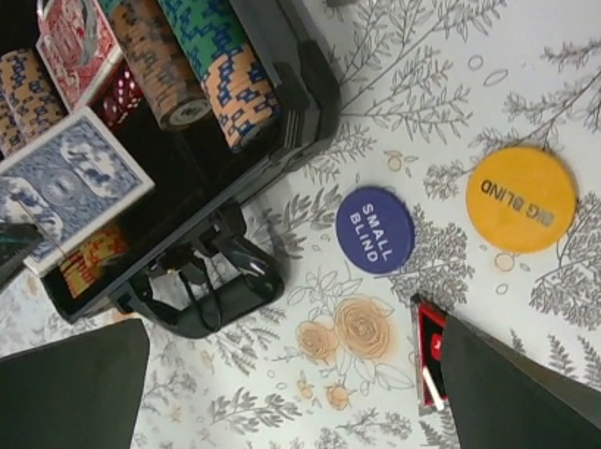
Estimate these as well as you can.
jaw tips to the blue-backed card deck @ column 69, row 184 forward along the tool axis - 18 cm
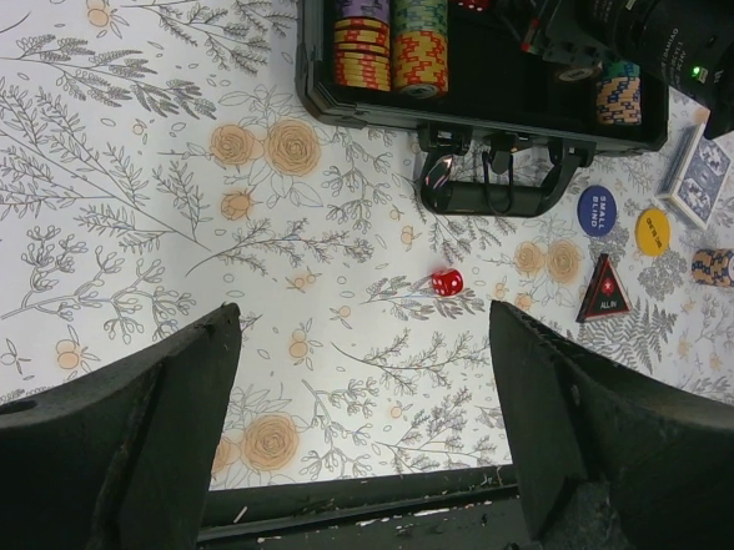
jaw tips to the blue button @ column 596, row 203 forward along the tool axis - 24 cm
